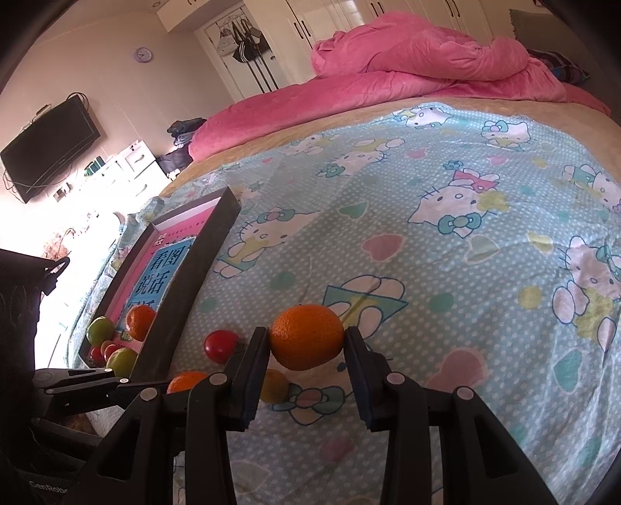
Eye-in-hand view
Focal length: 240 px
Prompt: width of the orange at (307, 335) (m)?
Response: about 0.036 m

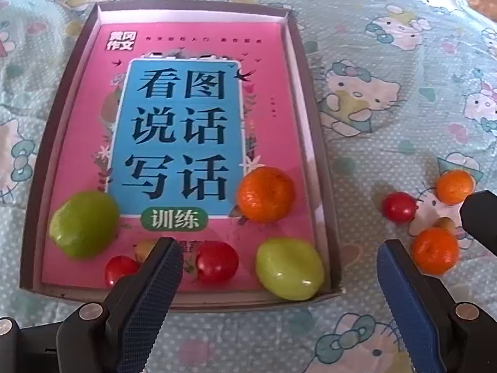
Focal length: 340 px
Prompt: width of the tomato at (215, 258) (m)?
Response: about 0.028 m

